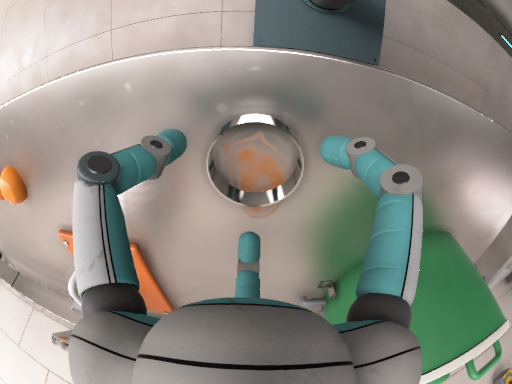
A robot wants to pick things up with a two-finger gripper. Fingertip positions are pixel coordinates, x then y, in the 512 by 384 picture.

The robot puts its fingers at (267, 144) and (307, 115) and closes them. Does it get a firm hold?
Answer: Yes

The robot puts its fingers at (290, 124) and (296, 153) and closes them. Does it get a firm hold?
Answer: No

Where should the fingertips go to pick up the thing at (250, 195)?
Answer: [[284, 160], [312, 161]]

